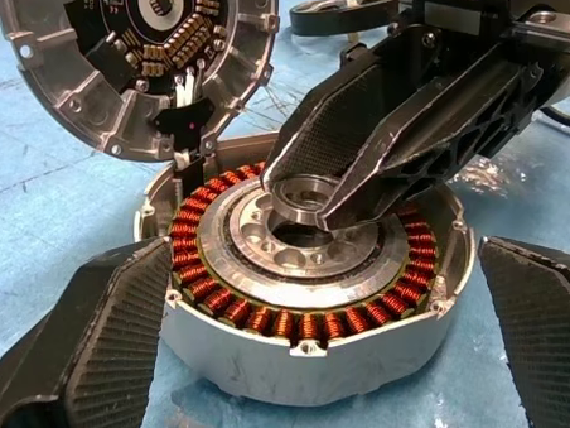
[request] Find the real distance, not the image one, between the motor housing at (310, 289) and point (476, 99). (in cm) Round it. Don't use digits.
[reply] six centimetres
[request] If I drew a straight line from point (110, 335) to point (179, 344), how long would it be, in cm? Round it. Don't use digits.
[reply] five centimetres
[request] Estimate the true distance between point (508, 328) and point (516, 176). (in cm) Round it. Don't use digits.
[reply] fourteen centimetres
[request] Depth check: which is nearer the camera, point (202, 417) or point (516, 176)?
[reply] point (202, 417)
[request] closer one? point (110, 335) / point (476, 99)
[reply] point (110, 335)
